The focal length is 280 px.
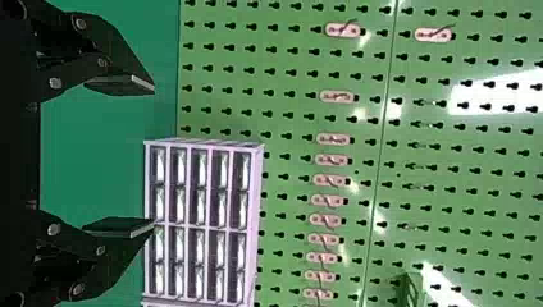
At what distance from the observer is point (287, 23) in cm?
63.2

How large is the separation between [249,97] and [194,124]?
0.493ft

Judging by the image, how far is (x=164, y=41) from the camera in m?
0.587

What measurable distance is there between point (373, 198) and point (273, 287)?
340 millimetres

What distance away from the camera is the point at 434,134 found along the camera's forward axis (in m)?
0.637

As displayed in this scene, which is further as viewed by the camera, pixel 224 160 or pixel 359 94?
pixel 359 94

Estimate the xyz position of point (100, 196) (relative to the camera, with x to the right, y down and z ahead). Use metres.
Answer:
(-0.267, 0.064, 0.430)

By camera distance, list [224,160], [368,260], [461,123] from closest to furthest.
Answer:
[224,160]
[461,123]
[368,260]

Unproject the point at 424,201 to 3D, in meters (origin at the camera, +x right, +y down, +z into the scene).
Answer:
(0.368, 0.110, 0.657)

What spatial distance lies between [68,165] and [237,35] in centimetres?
44.9

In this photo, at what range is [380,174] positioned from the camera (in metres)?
0.657

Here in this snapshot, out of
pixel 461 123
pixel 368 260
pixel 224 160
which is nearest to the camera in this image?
pixel 224 160

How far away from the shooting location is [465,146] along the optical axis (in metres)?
0.635

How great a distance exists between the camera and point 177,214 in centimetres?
54.6

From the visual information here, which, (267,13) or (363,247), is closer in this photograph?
(267,13)

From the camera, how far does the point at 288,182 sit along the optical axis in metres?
0.676

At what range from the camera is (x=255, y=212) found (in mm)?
603

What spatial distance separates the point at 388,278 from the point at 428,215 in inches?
7.29

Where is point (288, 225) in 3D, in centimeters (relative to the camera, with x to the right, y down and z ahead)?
(4.5, 17.6, 68.9)

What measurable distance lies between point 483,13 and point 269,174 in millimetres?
597

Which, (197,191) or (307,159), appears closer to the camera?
(197,191)

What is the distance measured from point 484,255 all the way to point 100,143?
2.825 ft

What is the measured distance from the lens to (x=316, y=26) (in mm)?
626
